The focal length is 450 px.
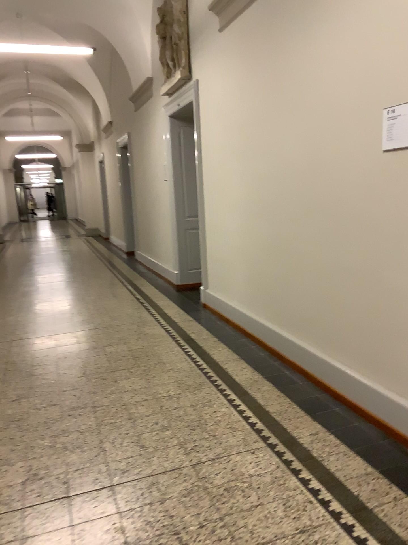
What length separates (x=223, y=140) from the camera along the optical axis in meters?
4.34

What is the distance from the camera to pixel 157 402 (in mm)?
2957

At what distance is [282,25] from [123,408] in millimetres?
2808

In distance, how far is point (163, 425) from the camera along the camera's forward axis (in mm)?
2654

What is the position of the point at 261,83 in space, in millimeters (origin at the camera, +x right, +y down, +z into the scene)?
(452, -1420, 3496)

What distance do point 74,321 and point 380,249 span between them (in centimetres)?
345

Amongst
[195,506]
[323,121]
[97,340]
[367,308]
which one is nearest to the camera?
[195,506]

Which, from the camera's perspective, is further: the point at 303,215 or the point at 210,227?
the point at 210,227

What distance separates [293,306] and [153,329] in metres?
1.67

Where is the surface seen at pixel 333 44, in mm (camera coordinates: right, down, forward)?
(764, -1295, 2637)

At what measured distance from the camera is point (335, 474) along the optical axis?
83.9 inches

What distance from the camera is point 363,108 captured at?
8.03 feet

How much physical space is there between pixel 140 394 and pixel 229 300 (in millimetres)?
1701

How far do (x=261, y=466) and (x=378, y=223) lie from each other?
1.40m

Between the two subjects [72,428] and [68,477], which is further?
[72,428]

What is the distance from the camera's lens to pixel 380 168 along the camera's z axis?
2.37 meters

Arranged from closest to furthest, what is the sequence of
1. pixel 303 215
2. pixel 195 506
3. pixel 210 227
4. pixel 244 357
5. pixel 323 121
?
1. pixel 195 506
2. pixel 323 121
3. pixel 303 215
4. pixel 244 357
5. pixel 210 227

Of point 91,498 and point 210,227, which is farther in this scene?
point 210,227

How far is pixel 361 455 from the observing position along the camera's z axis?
7.45ft

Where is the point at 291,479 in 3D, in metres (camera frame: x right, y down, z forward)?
(0.41, 1.00, 2.12)

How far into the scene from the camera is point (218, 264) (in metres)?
4.75

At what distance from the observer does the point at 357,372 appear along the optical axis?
2725 mm

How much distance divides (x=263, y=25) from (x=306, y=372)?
2.59 m
